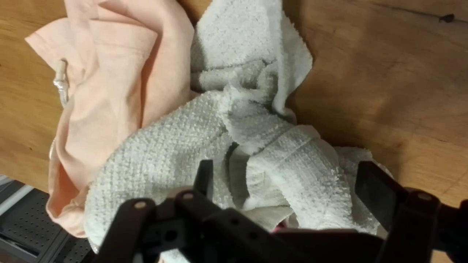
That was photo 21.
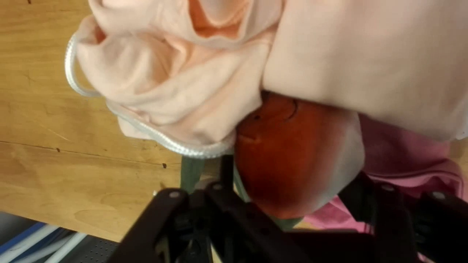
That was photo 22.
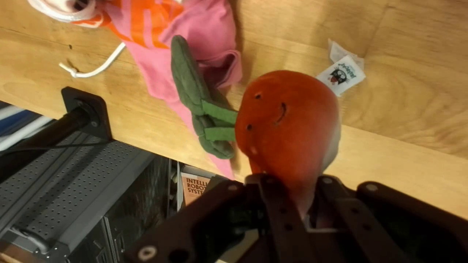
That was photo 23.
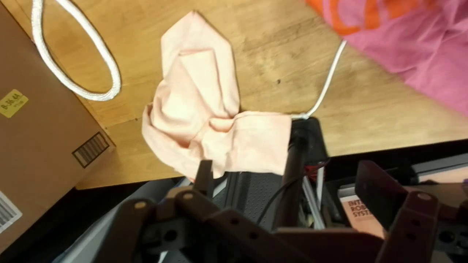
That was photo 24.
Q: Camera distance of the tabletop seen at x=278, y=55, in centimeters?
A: Approximately 38.2 cm
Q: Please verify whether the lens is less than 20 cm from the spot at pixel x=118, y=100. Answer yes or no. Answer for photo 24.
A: No
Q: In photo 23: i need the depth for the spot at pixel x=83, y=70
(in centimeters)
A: Approximately 38.8 cm
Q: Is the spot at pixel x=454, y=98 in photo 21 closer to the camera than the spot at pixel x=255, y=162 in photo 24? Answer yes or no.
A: Yes
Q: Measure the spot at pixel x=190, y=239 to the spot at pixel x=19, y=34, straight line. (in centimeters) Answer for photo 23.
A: Approximately 46.0 cm
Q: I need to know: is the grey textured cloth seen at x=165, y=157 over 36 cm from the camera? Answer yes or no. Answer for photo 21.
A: No
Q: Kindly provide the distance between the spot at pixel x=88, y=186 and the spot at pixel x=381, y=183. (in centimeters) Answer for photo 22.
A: Approximately 34.8 cm
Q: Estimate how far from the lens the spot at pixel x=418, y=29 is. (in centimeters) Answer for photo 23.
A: Approximately 23.4 cm
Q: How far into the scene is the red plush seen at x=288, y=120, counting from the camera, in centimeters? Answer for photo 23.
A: Approximately 12.6 cm
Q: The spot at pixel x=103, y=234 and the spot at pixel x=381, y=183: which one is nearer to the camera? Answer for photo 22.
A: The spot at pixel x=381, y=183
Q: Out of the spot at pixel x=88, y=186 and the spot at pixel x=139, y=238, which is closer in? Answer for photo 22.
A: The spot at pixel x=139, y=238
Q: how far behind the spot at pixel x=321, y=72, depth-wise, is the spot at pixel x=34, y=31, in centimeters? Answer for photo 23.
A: Approximately 9.7 cm
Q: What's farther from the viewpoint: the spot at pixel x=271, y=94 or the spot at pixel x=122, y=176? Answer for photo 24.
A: The spot at pixel x=122, y=176
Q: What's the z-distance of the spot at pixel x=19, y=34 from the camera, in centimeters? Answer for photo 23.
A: Approximately 39.0 cm
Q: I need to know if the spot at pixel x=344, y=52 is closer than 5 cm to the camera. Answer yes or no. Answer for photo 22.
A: No
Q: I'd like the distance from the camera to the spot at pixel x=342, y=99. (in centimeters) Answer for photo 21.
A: Approximately 19.3 cm
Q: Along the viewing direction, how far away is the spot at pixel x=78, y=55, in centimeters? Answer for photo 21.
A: Approximately 25.3 cm
